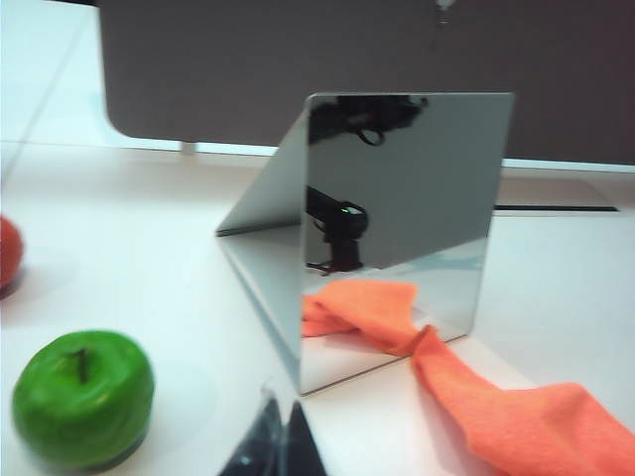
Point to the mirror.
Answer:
(401,217)

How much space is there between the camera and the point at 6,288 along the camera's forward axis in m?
0.39

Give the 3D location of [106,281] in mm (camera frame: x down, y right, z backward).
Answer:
(39, -203, -419)

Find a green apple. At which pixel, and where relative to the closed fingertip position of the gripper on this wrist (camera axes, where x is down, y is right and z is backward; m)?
(83, 397), offset (0.053, -0.130, -0.165)

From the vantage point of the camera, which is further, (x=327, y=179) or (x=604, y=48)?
(x=604, y=48)

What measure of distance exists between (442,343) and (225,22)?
432mm

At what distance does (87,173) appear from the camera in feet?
1.80

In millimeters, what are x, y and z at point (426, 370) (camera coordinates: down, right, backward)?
(112, 85, -384)

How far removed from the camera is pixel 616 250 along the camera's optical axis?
2.118 ft

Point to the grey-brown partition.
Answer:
(298, 70)

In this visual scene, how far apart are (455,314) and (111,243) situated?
1.148 feet

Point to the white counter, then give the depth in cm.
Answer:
[150, 248], 46.5 cm

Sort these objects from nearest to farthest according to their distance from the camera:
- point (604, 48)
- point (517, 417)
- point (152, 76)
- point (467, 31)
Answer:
point (517, 417) < point (152, 76) < point (467, 31) < point (604, 48)

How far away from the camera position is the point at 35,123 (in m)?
0.62

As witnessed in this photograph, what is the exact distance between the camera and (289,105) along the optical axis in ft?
2.02

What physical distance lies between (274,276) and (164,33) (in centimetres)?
31.3

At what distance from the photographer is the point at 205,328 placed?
397mm

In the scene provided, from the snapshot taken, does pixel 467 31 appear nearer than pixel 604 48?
Yes

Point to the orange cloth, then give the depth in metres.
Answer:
(526, 416), 0.322 metres

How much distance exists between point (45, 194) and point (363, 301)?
38.2cm

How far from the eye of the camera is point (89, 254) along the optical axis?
44.2cm

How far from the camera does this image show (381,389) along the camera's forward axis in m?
0.38
